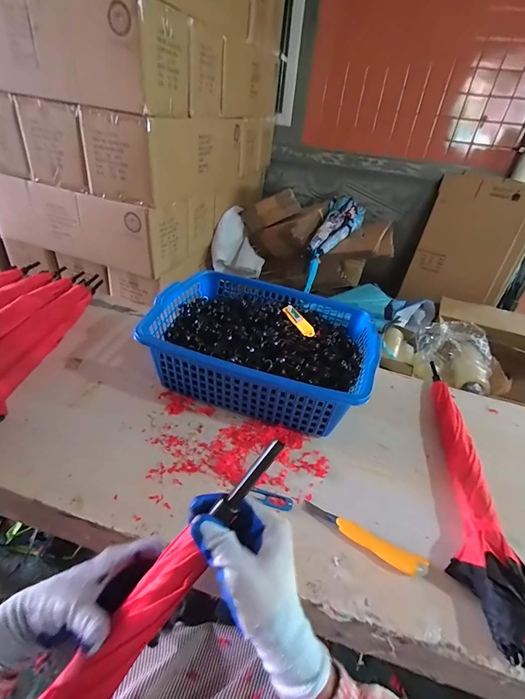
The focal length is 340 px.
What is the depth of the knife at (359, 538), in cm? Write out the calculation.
Edge pixels: (304, 508), (427, 572)
True size across the line of sight ≈ 22.9 cm
Size in pixels = √((427 - 304)² + (572 - 508)²) = 139 px
Depth = focal length · true size / size in pixels = 340 · 22.9 / 139 = 56.0 cm
